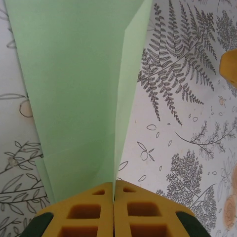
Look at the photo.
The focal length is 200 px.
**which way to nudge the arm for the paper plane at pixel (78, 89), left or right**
Left

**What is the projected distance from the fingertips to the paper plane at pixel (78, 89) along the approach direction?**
3.2 centimeters

